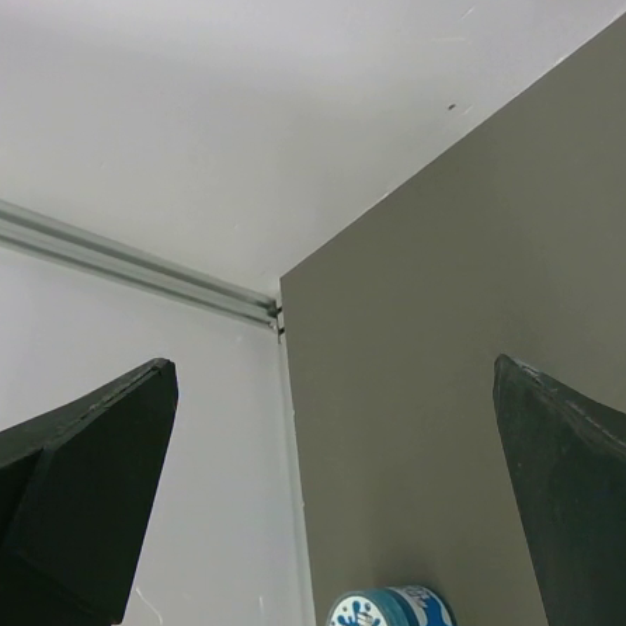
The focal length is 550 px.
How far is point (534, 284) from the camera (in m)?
0.419
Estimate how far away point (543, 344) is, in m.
0.399
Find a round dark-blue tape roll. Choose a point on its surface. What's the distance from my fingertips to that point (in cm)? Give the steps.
Where the fingertips would meet: pixel (332, 370), depth ≈ 14.9 cm
Round dark-blue tape roll: pixel (395, 611), depth ≈ 36.0 cm
Ahead = object depth - fingertip depth = 36.0 - 14.9 = 21.1 cm
Right of the fingertips ≈ 4.3 cm
Down from the fingertips ≈ 18.7 cm
Distance = √(ahead² + right² + down²) = √(21.1² + 4.3² + 18.7²) = 28.5 cm
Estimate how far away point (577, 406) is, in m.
0.104
